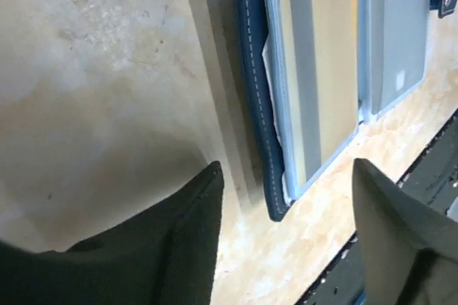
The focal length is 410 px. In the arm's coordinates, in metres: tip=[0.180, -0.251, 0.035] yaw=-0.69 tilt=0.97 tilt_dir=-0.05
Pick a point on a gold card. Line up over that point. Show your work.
Gold card: at (318, 70)
Going straight down, the gripper lands at: (263, 157)
Error right in the image ≈ 0.029 m
Error up in the image ≈ 0.029 m
Image right, in the arm's axes = (cos(yaw), sin(yaw)) = (cos(-0.69), sin(-0.69)) = (0.771, -0.637)
Image up, in the arm's axes = (-sin(yaw), cos(yaw)) = (0.637, 0.771)
Move = error right * image right + error up * image up = 0.029 * (0.771, -0.637) + 0.029 * (0.637, 0.771) = (0.041, 0.004) m
Goal = tip + move = (0.180, -0.251) + (0.041, 0.004) = (0.221, -0.247) m
Length of the move = sqrt(0.041^2 + 0.004^2) = 0.041 m
Lined up already (within 0.02 m)? 0.041 >= 0.02, so no
